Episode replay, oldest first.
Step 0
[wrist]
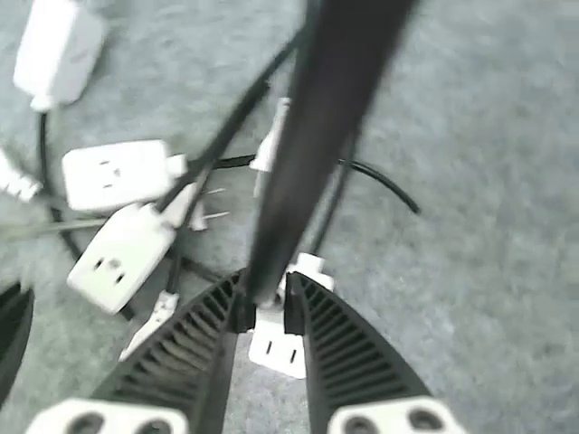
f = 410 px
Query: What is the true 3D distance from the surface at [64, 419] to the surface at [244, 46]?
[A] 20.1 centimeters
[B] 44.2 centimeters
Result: A
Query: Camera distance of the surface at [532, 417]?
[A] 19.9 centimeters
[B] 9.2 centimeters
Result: A
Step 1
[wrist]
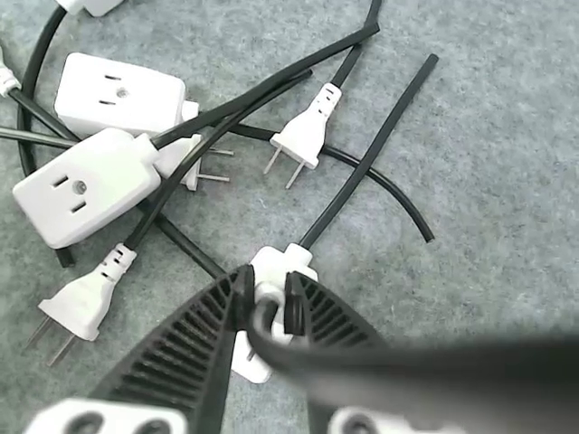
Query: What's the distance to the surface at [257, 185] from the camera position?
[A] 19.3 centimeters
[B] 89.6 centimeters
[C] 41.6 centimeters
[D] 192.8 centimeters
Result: A
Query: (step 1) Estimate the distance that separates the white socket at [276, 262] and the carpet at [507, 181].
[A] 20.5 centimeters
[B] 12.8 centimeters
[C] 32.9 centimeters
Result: B
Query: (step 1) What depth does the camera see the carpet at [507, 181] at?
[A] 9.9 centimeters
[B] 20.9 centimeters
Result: B
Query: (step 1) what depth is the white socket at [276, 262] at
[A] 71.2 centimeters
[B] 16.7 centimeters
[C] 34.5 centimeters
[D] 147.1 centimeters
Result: B
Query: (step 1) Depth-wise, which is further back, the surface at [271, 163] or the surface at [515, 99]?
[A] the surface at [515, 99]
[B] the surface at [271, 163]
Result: A
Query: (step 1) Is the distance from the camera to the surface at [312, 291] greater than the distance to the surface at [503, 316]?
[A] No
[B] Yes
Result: A
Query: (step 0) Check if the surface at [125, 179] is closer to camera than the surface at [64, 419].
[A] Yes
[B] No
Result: B
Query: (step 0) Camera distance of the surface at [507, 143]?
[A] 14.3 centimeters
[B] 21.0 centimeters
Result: B
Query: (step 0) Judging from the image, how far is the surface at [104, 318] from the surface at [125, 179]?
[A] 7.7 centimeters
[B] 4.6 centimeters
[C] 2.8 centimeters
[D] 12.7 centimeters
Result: A
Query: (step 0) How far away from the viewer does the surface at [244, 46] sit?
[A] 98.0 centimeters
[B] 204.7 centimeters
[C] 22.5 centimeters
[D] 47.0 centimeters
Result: C
